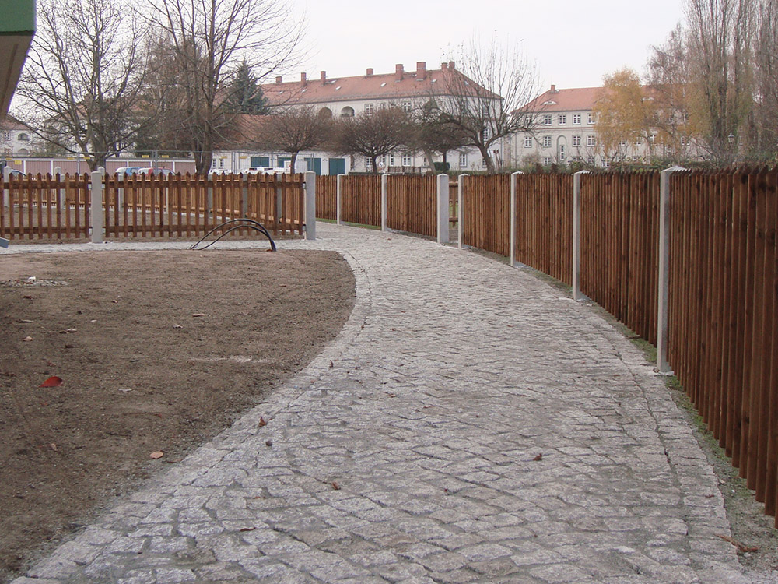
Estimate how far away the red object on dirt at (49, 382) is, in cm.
650.2
